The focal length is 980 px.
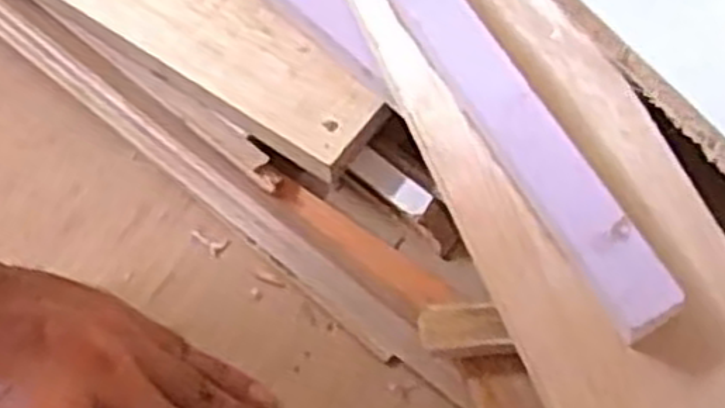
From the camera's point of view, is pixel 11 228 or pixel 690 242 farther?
pixel 11 228

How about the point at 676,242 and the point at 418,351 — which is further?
the point at 418,351

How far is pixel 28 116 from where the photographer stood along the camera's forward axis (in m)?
0.470

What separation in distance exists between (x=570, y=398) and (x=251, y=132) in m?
0.189

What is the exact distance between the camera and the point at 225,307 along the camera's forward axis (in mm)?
428

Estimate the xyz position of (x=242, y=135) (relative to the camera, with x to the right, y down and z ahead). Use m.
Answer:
(-0.053, -0.031, 0.444)

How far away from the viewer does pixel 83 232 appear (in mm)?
445

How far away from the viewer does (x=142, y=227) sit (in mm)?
445

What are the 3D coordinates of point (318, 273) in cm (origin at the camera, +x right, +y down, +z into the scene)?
(-1.8, 2.9, 42.6)

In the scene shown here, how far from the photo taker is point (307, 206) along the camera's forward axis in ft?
1.456

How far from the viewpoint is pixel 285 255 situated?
1.414 feet

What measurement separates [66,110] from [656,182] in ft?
0.897

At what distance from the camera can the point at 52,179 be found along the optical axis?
0.457m

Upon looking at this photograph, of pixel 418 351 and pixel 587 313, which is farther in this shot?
pixel 418 351

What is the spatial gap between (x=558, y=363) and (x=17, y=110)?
0.931 ft

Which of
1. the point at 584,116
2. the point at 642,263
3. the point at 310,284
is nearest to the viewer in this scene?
the point at 642,263

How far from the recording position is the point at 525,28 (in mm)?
393

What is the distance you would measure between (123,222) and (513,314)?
0.618 feet

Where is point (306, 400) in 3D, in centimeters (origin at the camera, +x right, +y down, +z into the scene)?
(-2.2, 8.0, 41.1)

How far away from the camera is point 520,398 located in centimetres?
38.0

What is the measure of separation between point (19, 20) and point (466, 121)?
0.782 feet

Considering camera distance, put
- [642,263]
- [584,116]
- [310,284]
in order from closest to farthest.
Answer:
[642,263] < [584,116] < [310,284]

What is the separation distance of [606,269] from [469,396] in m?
0.098
